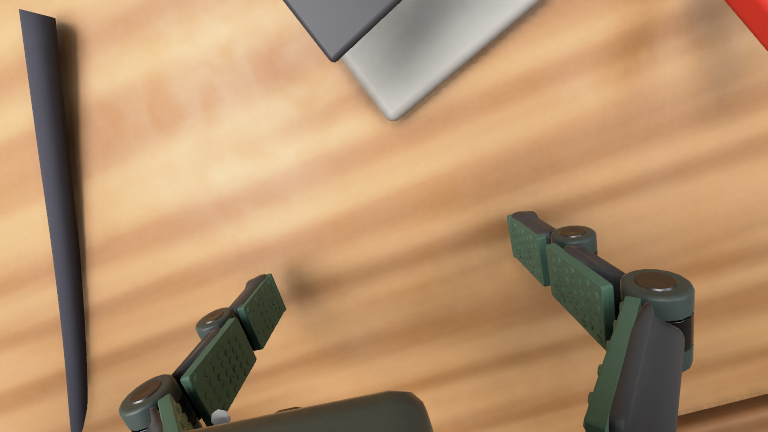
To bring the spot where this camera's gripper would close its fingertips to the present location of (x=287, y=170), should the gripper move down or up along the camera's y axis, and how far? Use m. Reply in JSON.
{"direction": "up", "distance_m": 0.053}

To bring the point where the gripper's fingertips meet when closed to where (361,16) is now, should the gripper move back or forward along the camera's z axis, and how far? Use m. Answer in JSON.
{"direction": "back", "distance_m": 0.066}

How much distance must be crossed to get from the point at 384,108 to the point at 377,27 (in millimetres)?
36

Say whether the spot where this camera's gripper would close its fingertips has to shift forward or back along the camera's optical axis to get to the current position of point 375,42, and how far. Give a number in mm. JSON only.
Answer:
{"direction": "back", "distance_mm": 22}

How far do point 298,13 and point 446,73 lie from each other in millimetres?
75

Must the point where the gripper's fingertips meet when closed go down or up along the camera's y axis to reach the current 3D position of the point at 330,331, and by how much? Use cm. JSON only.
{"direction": "down", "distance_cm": 4.8}

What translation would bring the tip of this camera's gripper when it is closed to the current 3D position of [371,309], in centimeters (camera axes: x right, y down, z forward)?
(-1.1, 3.1, 3.0)

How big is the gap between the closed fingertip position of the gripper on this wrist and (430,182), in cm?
5.2

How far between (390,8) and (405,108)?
5.6 cm

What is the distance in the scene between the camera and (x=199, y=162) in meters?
0.18

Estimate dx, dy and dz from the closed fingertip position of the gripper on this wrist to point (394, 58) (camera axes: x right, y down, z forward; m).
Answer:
(0.001, -0.103, -0.020)

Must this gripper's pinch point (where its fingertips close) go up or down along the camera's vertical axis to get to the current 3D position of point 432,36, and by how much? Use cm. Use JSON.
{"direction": "up", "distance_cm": 11.1}

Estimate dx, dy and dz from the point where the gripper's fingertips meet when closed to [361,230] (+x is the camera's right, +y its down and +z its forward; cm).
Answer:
(-1.7, -1.9, 1.5)

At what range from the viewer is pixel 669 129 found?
0.16m

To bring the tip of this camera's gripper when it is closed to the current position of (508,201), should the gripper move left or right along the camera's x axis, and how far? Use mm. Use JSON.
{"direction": "right", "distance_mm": 66}

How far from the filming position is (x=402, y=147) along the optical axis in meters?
0.17

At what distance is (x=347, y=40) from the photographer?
0.11 m

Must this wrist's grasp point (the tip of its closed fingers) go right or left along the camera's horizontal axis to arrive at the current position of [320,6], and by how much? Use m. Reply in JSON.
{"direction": "left", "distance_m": 0.024}

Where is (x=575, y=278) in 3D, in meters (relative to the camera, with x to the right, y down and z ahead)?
(0.066, 0.021, 0.108)

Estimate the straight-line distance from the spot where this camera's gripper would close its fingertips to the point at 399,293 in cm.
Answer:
3.3
